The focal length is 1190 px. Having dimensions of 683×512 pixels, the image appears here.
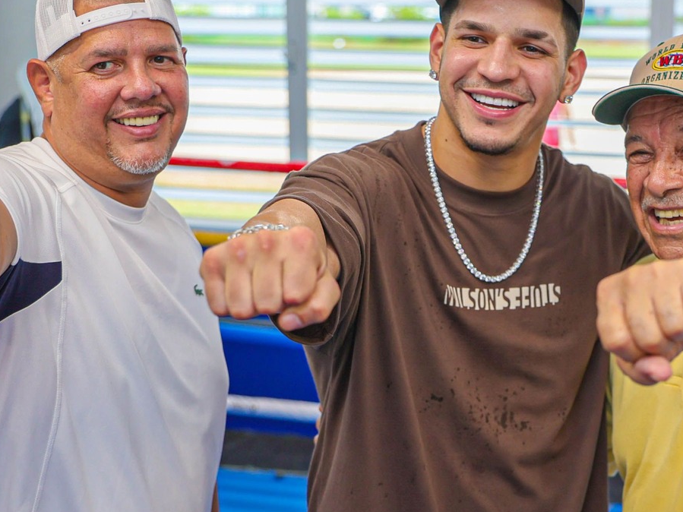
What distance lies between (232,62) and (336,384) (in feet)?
14.1

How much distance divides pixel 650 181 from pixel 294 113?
416 cm

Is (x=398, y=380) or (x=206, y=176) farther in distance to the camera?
(x=206, y=176)

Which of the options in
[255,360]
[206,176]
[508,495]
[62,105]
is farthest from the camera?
[206,176]

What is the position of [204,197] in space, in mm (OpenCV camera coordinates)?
(-642, -274, 5787)

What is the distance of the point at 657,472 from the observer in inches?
55.6

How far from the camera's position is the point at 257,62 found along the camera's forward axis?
5523 millimetres

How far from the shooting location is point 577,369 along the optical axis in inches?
57.0

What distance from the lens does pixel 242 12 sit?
5.53m

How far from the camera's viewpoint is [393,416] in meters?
1.40

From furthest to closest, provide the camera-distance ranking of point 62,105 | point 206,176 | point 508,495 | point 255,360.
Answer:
point 206,176 → point 255,360 → point 62,105 → point 508,495

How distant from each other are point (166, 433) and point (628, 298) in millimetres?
827

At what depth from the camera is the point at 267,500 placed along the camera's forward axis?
13.1 ft

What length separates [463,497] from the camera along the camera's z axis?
1.38 meters

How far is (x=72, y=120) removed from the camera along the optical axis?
1645mm

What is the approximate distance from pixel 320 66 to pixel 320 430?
4065mm

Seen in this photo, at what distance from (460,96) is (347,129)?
13.1 feet

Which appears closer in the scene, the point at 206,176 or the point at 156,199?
the point at 156,199

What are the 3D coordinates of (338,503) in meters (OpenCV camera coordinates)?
(0.00, 0.29, 1.41)

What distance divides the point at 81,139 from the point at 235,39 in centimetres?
401

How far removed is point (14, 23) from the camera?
585 centimetres

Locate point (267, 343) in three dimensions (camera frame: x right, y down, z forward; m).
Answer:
(-0.26, 0.31, 4.26)
